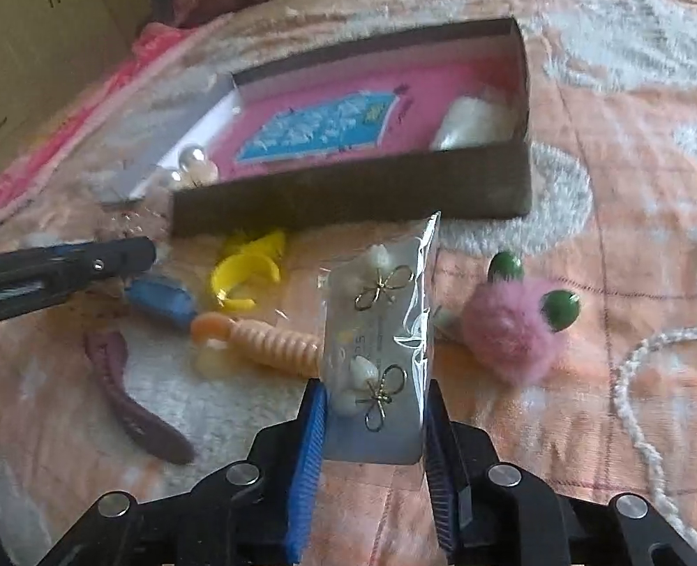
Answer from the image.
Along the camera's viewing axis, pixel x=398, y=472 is 14.0 cm out.
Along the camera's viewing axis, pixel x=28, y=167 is 69.8 cm out.
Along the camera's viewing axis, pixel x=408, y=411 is 10.6 cm out.
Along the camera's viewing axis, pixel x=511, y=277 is 13.7 cm out.
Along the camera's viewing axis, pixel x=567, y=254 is 16.8 cm out.
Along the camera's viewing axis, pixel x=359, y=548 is 12.6 cm out.
